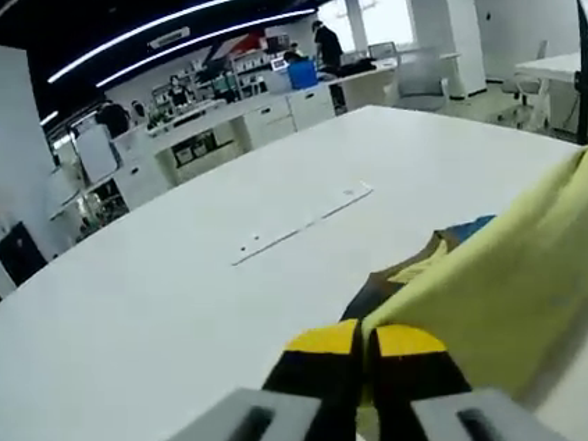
The distance from the camera to the thin flat strip located at x=300, y=226 is 52.0 cm.
Looking through the camera, the point at x=145, y=256 is about 61.8 cm away.
The range from the camera to the white table located at x=182, y=290 is 46.8 cm.
The point at x=188, y=79 is at a depth of 549.6 cm.
The z-distance from the camera to the point at x=410, y=56 is 241.3 cm.
Seen from the camera, the point at x=380, y=92 lies at a depth of 287.6 cm.
